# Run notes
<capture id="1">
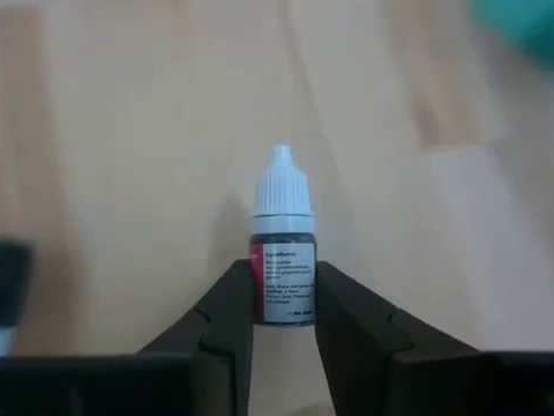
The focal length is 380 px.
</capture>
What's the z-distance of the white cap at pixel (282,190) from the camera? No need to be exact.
0.10 m, roughly.
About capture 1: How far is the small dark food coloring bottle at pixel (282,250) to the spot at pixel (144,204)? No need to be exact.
Roughly 0.05 m.
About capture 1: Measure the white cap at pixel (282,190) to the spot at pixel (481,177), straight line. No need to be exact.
Roughly 0.11 m.
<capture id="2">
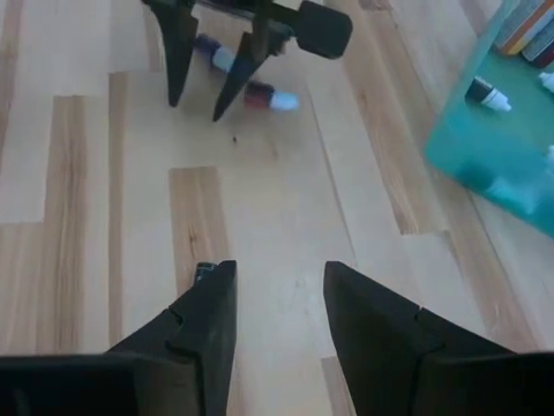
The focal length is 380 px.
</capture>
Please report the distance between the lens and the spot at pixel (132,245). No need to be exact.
Its depth is about 0.25 m.
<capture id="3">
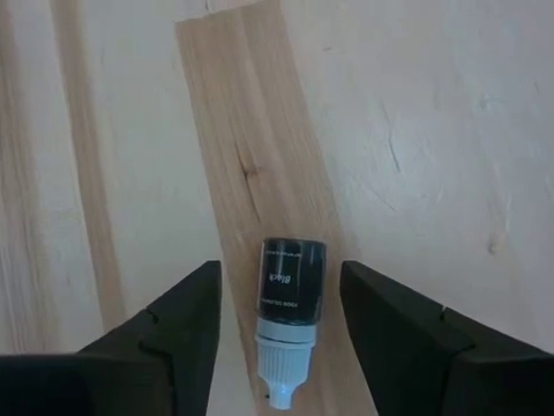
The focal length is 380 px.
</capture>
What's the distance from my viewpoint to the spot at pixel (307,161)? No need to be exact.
Close to 0.13 m.
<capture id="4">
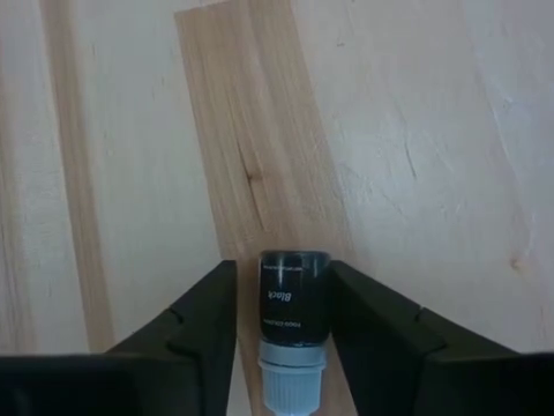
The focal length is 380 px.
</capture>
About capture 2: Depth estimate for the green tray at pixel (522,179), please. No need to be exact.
Depth: 0.31 m.
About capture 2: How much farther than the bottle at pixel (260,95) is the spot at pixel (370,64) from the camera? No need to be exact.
Around 0.07 m deeper.
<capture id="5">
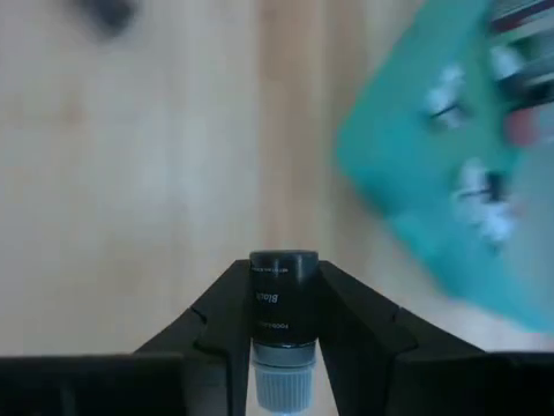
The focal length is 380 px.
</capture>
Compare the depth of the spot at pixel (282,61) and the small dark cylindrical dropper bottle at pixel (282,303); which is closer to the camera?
The small dark cylindrical dropper bottle at pixel (282,303) is the nearer one.
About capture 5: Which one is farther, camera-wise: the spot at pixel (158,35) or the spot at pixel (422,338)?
The spot at pixel (158,35) lies farther out.
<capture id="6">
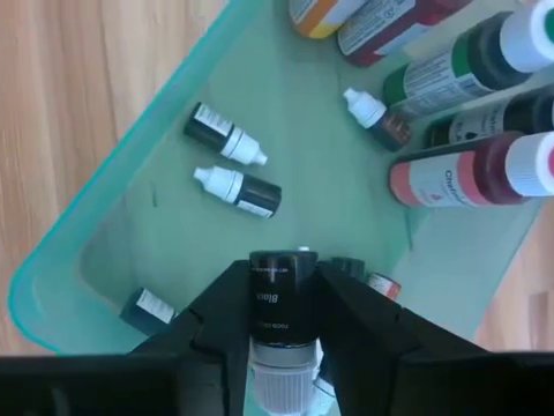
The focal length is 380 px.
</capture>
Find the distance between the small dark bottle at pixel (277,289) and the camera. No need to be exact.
About 0.09 m from the camera.
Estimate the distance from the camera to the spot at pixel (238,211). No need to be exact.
Looks like 0.22 m.
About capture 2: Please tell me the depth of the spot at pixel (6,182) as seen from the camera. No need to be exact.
Depth: 0.25 m.
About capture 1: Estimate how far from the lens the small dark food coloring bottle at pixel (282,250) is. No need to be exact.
0.10 m from the camera.
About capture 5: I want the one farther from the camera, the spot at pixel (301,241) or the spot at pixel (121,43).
I'd go with the spot at pixel (301,241).
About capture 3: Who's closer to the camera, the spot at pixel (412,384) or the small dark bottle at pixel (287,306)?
The spot at pixel (412,384) sits closer.
